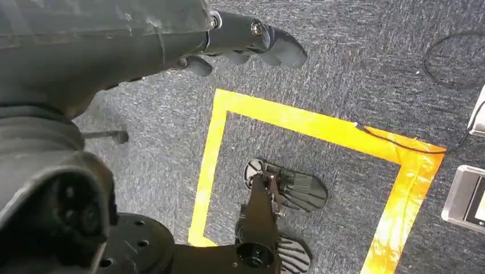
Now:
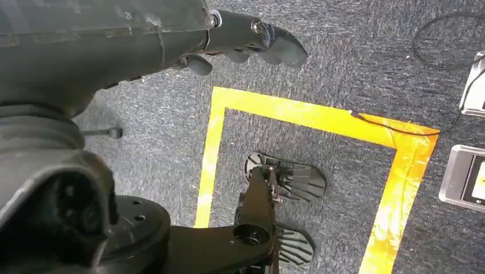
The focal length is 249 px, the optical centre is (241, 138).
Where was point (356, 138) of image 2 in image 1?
[359, 151]
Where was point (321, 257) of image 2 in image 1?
[317, 267]
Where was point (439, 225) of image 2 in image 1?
[440, 244]
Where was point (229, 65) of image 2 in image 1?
[233, 68]
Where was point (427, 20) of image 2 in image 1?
[440, 37]
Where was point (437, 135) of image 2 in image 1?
[443, 154]
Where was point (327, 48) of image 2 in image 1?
[335, 58]
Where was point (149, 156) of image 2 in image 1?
[147, 154]
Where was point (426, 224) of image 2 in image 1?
[427, 242]
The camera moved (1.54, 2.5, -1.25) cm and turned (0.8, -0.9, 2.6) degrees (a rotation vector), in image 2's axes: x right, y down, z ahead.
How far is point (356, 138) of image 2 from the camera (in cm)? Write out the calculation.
Same point in image 1: (359, 151)
Lens distortion: small
With the camera's turn undone = (359, 151) rotated by (-0.8, 0.9, -2.6) degrees = (364, 149)
Disparity in y = 149 - 138 = 11 px
Pixels from centre = 149 - 138 = 11 px
Depth = (focal length * move down - pixels from centre * move ahead) / disparity = (249 * 2.5 - 11 * (-1.25)) / 11 = (622.5 - (-13.75)) / 11 = 636.25 / 11 = 57.8 cm
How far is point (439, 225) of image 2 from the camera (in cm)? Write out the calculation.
Same point in image 1: (440, 244)
Lens distortion: small
With the camera's turn undone = (440, 244) rotated by (-0.8, 0.9, -2.6) degrees = (452, 240)
Disparity in y = 240 - 225 = 15 px
Pixels from centre = 240 - 138 = 102 px
Depth = (focal length * move down - pixels from centre * move ahead) / disparity = (249 * 2.5 - 102 * (-1.25)) / 15 = (622.5 - (-127.5)) / 15 = 750 / 15 = 50.0 cm
